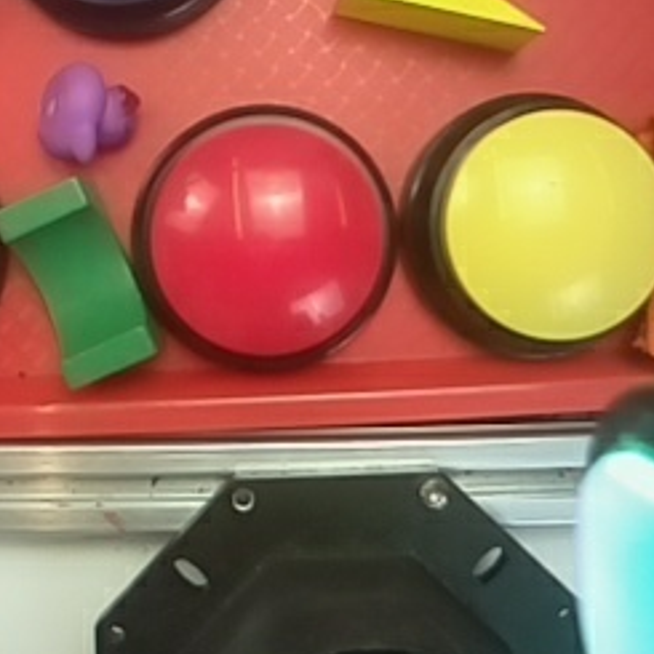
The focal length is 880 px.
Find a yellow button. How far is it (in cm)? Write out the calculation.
Position in the image: (553, 214)
Edge pixels: (556, 110), (556, 340)
Apparent size = 340 − 110 = 230 px
Actual size ≈ 6.9 cm
Depth = focal length × actual size ÷ apparent size = 880 × 6.9 ÷ 230 = 26.4 cm
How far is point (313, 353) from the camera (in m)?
0.278
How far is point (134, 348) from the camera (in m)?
0.279
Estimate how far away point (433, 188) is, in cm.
27.3
